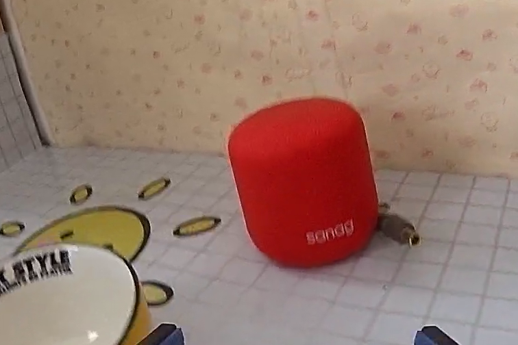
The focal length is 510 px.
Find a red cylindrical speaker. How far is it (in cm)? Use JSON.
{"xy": [299, 157], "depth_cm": 26.0}
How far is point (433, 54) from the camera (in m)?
0.324
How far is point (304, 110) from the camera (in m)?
0.292
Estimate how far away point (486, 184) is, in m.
0.346
